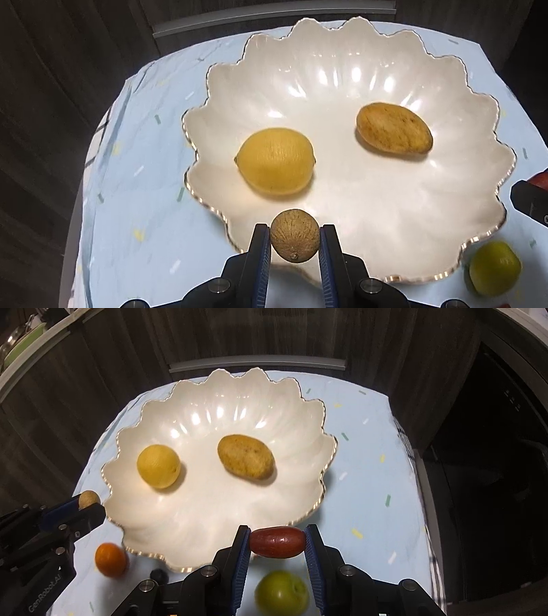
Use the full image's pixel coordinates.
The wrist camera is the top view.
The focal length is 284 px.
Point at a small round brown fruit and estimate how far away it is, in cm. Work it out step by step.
Location: (295, 236)
Opposite edges: (295, 209), (295, 263)
Size in the image = 263 - 209 = 54 px
Physical size ≈ 2.3 cm
Depth = focal length · physical size / size in the image = 284 · 2.3 / 54 = 12.1 cm
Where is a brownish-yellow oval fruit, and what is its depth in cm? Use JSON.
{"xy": [394, 127], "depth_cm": 23.9}
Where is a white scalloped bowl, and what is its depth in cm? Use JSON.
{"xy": [394, 212], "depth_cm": 23.2}
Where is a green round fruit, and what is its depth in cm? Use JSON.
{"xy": [495, 268], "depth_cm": 16.6}
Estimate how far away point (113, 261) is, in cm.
21.4
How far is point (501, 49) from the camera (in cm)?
62.8
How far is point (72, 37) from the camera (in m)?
0.503
